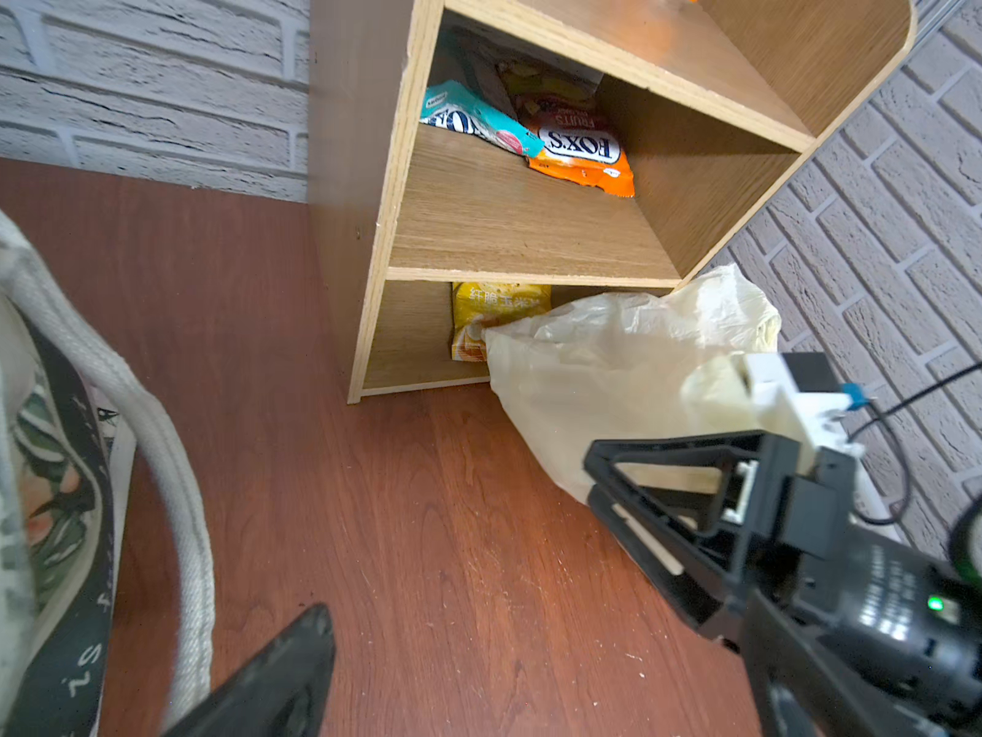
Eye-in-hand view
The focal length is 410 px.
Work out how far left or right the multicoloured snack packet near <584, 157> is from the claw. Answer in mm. 53 millimetres to the right.
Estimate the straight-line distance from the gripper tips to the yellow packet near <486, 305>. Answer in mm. 414 millimetres.
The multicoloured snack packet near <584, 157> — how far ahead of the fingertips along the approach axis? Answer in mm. 424 millimetres.
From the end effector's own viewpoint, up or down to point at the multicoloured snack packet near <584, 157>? Up.
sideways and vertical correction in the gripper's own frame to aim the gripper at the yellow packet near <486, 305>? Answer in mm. 56 millimetres to the left and 52 millimetres down.
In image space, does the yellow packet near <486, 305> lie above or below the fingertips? Above.
